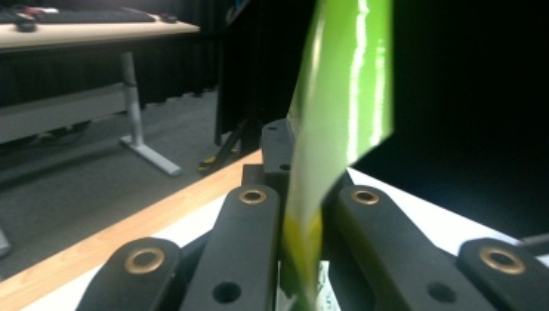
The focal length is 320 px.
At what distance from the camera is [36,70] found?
65.62 inches

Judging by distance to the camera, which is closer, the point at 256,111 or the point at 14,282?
the point at 14,282

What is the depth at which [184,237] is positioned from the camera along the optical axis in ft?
1.365

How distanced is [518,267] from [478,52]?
92.4cm

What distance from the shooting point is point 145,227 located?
45.0 cm

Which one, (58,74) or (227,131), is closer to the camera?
(227,131)

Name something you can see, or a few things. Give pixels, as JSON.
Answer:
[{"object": "green film", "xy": [341, 89]}]

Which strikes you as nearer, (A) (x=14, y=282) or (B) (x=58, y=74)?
(A) (x=14, y=282)

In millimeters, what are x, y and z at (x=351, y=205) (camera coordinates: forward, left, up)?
(73, -17, -11)

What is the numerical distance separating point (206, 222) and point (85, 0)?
1.561 metres

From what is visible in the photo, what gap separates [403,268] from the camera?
5.5 centimetres

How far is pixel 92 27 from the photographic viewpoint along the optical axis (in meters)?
1.147

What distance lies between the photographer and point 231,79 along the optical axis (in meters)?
1.430

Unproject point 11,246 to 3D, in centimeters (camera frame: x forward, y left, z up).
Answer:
(115.5, 97.0, -33.5)

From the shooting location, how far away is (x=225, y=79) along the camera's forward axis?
1.418 metres

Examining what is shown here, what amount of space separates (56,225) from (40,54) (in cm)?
75.7

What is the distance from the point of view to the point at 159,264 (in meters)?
0.057

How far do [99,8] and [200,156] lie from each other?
0.900 meters
